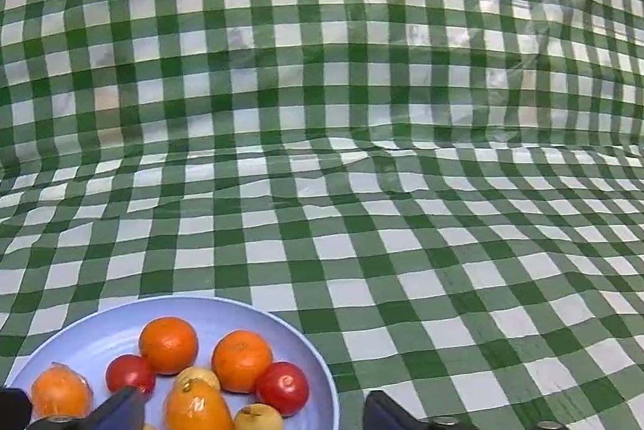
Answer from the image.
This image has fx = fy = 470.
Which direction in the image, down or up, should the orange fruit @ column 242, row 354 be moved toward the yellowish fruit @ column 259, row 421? Down.
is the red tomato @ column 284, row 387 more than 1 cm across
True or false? True.
